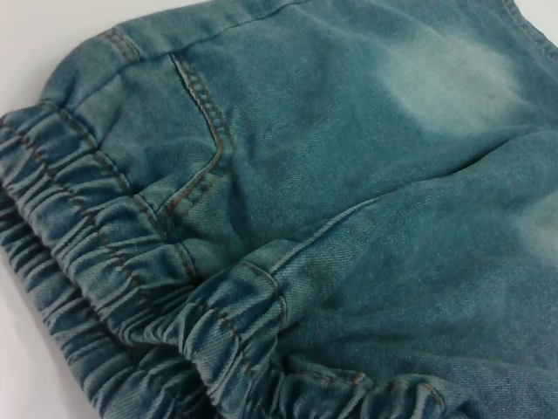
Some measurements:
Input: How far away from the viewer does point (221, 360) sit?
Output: 18.1 centimetres
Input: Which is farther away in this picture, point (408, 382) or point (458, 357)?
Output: point (458, 357)
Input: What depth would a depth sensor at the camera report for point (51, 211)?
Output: 19.7 centimetres
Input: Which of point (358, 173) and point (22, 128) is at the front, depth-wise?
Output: point (22, 128)
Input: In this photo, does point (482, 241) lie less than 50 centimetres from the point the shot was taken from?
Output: yes
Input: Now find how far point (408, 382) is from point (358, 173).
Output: 11.3 centimetres
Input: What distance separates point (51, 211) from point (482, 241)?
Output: 21.6 centimetres
